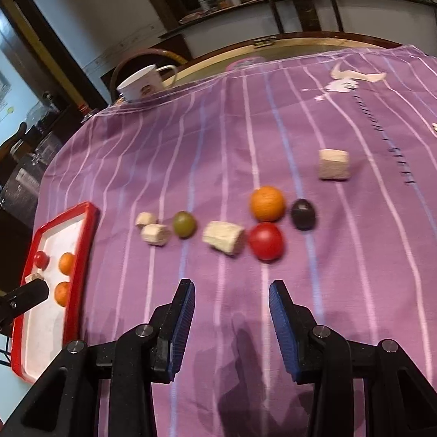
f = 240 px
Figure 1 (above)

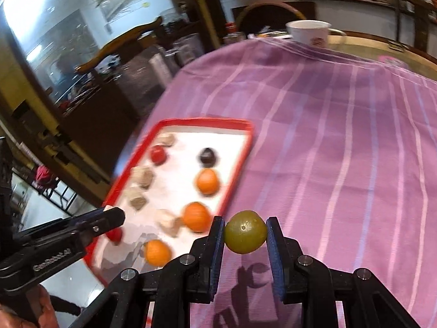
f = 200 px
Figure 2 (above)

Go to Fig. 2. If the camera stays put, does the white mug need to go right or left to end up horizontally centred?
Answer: left
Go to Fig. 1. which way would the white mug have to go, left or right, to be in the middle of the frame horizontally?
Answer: right
